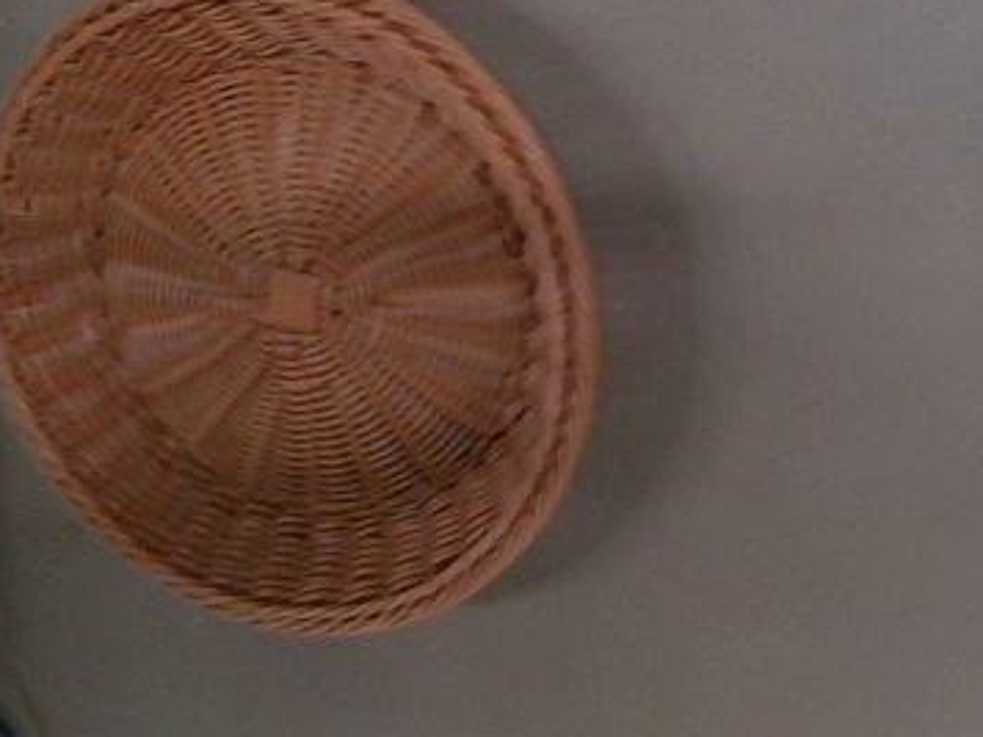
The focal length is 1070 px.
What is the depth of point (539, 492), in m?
0.437
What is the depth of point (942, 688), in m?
0.475
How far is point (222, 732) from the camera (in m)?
0.586
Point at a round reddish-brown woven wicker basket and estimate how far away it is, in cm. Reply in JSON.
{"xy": [285, 288], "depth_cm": 49.4}
